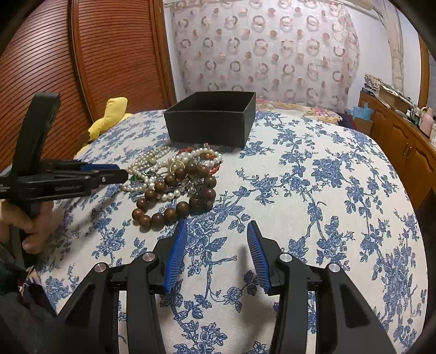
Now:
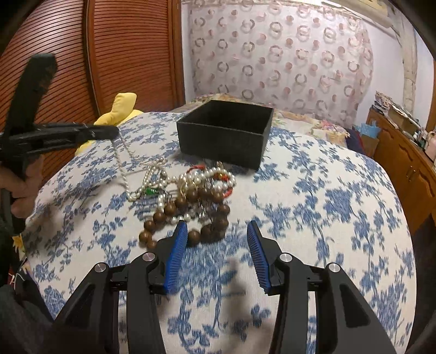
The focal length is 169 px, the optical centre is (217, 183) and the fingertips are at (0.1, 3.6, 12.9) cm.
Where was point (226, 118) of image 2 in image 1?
[210, 106]
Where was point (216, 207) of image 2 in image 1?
[203, 180]
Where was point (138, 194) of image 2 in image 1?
[132, 180]
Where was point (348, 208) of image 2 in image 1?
[339, 174]
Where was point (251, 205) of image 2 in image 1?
[238, 177]
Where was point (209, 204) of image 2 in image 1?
[196, 178]
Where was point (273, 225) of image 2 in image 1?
[260, 193]
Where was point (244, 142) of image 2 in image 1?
[227, 122]
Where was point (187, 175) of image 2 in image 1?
[176, 156]
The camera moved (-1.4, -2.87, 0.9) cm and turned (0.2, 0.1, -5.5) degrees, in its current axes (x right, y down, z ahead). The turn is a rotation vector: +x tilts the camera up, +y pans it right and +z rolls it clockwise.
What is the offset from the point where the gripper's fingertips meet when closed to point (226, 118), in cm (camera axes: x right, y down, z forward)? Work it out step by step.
Match in image 1: (210, 106)
Lens distortion: too large to triangulate
Estimated depth ≈ 32.1 cm
Right of the camera ≈ 1.9 cm
Down from the camera ≈ -13.1 cm
From the fingertips = (right, down, depth) − fingertips = (1.9, -13.1, 32.1) − (0.1, 3.6, 12.9) = (1.8, -16.7, 19.2) cm
If I closed now, would that point be between the fingertips? no
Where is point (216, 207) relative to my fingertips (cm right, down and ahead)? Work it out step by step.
Match in image 1: (203, 180)
Lens distortion: small
Corrected for the turn = (203, 180) rotated by (-0.2, -0.1, 5.5) degrees = (203, 179)
Disparity in y = 179 − 207 = -28 px
Pixels from centre = 179 − 183 = -4 px
Depth = (focal length × move down − pixels from centre × move ahead) / disparity = (169 × (-2.87) − (-4) × 0.9) / (-28) = (-485.03 − (-3.6)) / (-28) = -481.43 / (-28) = 17.2 cm
Right of the camera = (x − centre x) × depth / focal length = (216 − 217) × 17.2 / 169 = -0.1 cm
Down from the camera = (y − centre y) × depth / focal length = (207 − 183) × 17.2 / 169 = 2.4 cm
From the fingertips = (right, down, depth) − fingertips = (-0.1, 2.4, 17.2) − (0.1, 3.6, 12.9) = (-0.2, -1.2, 4.3) cm
If I closed now, would that point be between the fingertips? no
